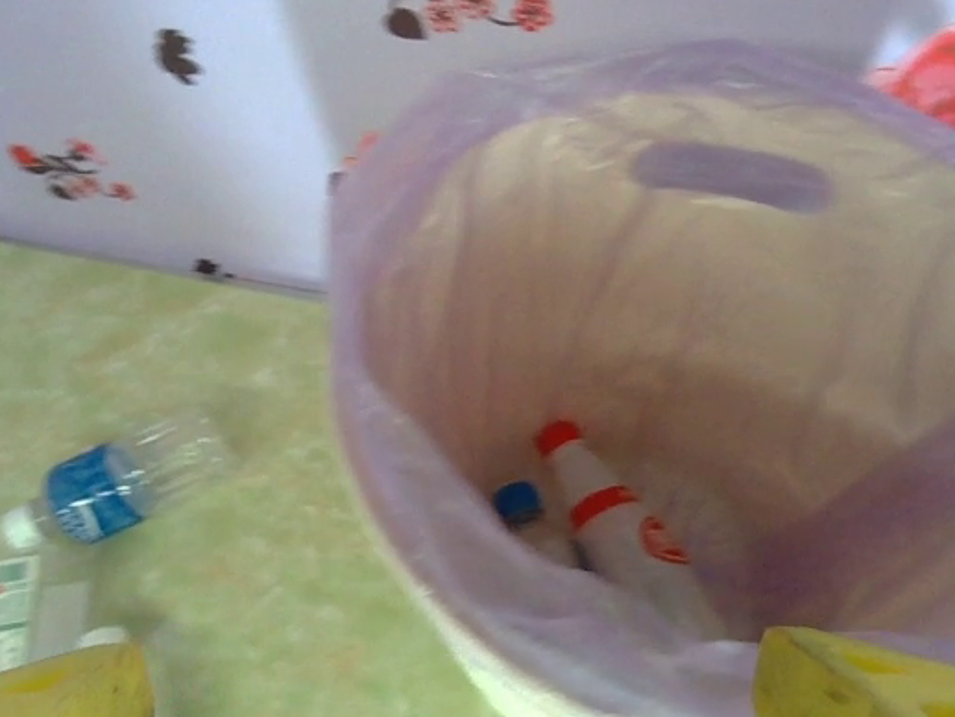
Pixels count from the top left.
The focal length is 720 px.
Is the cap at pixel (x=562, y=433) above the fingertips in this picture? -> Yes.
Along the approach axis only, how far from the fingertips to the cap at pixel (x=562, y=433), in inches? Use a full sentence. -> Moving straight along its axis, the tool tip reaches the level of the cap at pixel (x=562, y=433) after 15.0in.
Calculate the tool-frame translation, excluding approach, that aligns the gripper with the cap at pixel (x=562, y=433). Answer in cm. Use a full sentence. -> To center the cap at pixel (x=562, y=433) on the tool axis, the gripper moves 8.6cm right and 17.0cm down.
